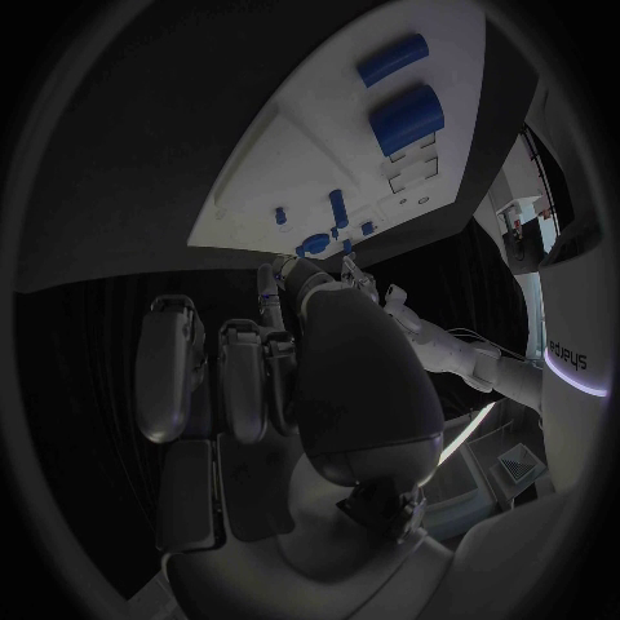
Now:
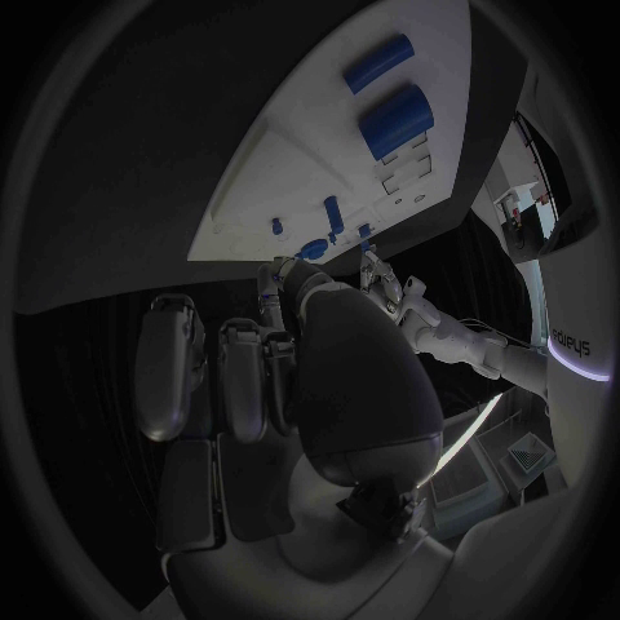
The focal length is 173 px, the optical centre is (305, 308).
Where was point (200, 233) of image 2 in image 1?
[202, 217]
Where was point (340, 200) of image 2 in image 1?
[345, 195]
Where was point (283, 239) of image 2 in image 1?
[286, 230]
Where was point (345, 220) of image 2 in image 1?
[349, 215]
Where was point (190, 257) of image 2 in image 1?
[190, 242]
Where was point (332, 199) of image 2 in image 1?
[337, 193]
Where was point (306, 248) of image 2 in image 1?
[308, 242]
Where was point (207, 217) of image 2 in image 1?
[210, 201]
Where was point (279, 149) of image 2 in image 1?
[288, 136]
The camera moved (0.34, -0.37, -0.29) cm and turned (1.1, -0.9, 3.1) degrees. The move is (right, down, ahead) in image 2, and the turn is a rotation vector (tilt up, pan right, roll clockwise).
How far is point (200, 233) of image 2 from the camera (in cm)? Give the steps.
In image 1: (202, 217)
Lens distortion: too large to triangulate
Depth by eye ≈ 19.5 cm
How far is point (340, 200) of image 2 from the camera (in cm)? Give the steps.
In image 1: (345, 195)
Lens distortion: too large to triangulate
Depth by eye ≈ 21.1 cm
